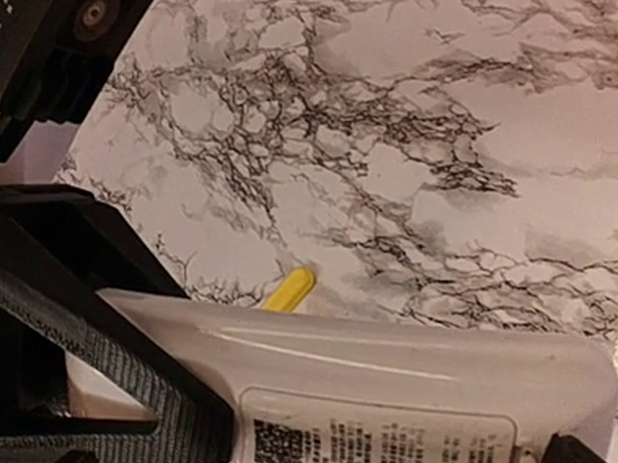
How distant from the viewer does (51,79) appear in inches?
5.12

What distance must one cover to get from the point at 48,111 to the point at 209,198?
389mm

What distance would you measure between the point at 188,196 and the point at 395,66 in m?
0.232

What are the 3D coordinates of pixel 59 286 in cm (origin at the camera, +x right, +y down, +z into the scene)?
(-5.5, 1.2, 11.5)

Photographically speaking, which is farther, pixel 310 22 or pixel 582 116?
pixel 310 22

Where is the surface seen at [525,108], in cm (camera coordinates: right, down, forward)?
(15.8, -8.8, 38.2)

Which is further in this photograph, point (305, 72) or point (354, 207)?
point (305, 72)

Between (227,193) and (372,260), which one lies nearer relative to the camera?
(372,260)

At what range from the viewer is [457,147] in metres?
0.403

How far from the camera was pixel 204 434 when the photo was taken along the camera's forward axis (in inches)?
4.48

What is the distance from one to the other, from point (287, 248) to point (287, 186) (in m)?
0.055

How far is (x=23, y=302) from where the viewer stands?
0.112 m

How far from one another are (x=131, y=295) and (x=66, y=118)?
52 mm

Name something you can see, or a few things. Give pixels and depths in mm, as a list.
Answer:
- remote [374, 398]: 107 mm
- printed label [374, 454]: 107 mm

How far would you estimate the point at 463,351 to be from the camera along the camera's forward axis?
106 millimetres

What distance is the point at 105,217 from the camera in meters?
0.158

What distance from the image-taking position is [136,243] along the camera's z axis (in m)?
0.159

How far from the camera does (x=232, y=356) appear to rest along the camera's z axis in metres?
0.118
